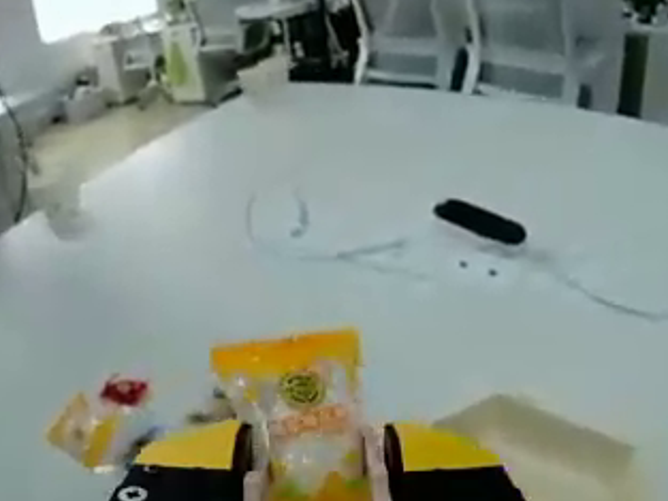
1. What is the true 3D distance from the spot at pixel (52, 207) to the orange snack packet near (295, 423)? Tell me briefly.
Somewhere around 62.8cm.
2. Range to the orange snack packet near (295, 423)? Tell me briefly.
Close to 13.2cm.
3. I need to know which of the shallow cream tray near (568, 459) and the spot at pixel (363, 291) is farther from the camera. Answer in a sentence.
The more distant is the spot at pixel (363, 291).
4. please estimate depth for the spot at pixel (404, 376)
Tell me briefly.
About 35.4cm.
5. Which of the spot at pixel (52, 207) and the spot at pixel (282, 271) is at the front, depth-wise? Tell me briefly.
The spot at pixel (282, 271), I think.
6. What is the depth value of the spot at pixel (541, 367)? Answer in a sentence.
I'd say 33.9cm.
